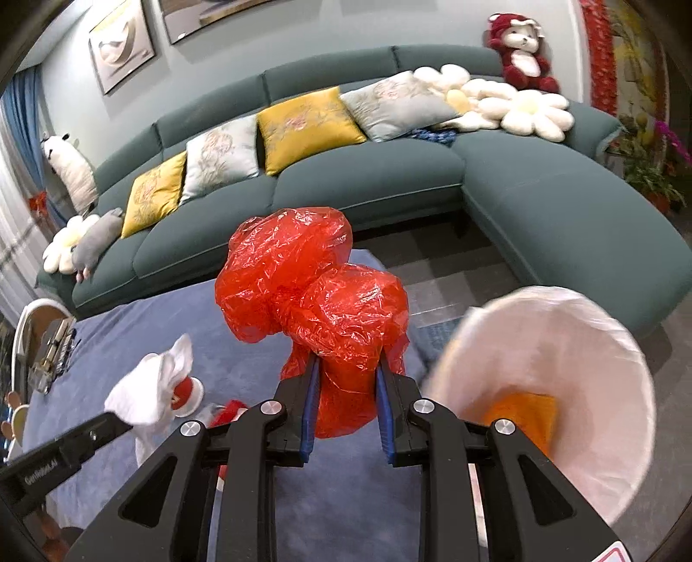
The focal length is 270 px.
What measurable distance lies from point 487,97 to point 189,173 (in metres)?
1.567

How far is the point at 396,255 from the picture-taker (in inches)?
44.30

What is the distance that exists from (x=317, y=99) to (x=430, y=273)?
0.957 m

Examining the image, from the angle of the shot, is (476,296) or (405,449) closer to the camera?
(405,449)

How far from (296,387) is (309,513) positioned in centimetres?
22.8

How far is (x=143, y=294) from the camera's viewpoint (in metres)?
1.005

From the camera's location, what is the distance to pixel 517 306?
0.755 feet

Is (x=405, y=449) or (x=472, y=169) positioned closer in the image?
(x=405, y=449)

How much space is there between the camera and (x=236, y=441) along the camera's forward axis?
0.062 meters

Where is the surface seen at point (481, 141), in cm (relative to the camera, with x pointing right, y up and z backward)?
(54.5, 61.3, -87.6)

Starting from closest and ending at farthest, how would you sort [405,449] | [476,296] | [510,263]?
1. [405,449]
2. [510,263]
3. [476,296]

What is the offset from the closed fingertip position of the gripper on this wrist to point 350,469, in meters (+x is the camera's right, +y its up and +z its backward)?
(0.002, -0.150, -0.106)

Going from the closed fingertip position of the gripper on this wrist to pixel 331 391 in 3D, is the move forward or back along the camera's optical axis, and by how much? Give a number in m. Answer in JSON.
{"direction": "back", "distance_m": 0.019}

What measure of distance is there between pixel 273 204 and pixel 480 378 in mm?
843

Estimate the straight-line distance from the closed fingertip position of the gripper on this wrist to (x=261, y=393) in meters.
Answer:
0.243

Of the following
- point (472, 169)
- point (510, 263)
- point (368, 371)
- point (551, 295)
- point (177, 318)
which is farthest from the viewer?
point (472, 169)

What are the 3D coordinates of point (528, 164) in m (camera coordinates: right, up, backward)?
(0.614, 0.429, -0.684)

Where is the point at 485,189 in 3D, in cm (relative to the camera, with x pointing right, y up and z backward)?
(42.5, 31.5, -71.2)

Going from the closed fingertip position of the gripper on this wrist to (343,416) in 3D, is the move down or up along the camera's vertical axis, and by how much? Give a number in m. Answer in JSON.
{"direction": "down", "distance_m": 0.021}

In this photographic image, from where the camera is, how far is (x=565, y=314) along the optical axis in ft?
0.710

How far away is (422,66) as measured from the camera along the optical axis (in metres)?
1.051

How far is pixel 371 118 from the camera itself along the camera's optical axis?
97.9cm

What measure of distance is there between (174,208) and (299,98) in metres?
0.808

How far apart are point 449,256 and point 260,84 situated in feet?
4.336

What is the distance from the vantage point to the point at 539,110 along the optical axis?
85.0 centimetres

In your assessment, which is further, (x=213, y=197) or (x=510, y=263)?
(x=213, y=197)

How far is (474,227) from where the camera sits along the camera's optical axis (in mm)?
1142
